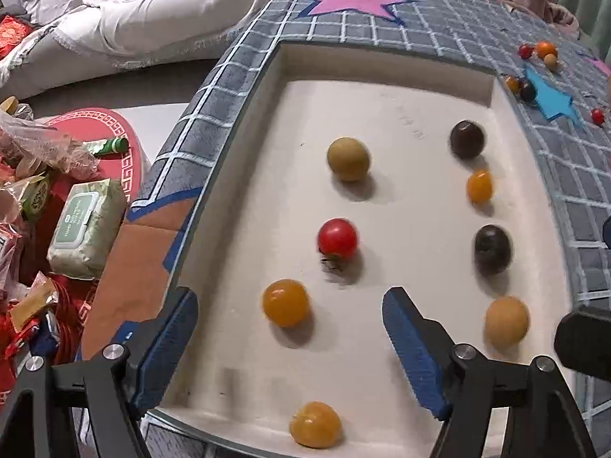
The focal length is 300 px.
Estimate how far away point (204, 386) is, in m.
0.129
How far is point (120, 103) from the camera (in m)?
1.218
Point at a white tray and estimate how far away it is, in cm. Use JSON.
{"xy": [384, 108], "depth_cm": 22.5}
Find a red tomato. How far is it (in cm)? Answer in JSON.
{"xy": [338, 238], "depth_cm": 14.6}
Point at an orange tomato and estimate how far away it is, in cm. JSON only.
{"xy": [285, 302], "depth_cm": 13.2}
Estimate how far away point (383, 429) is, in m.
0.110
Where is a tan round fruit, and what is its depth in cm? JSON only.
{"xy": [506, 320], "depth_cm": 11.0}
